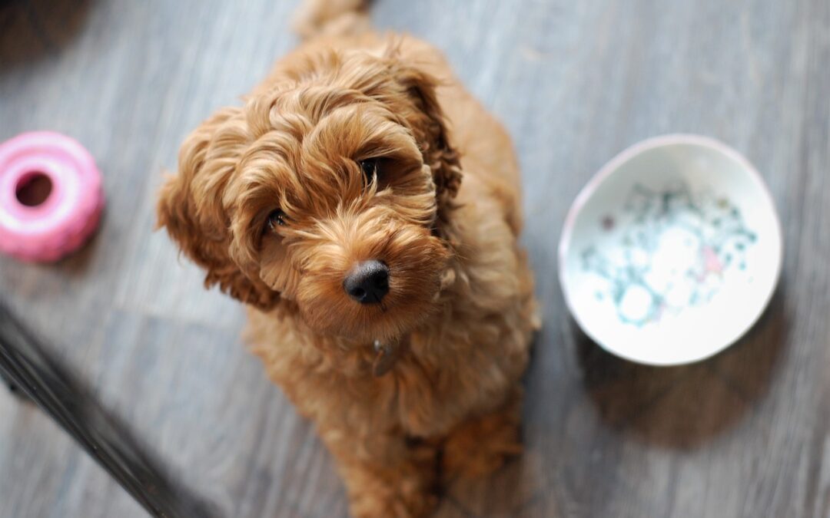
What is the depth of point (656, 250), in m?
0.95
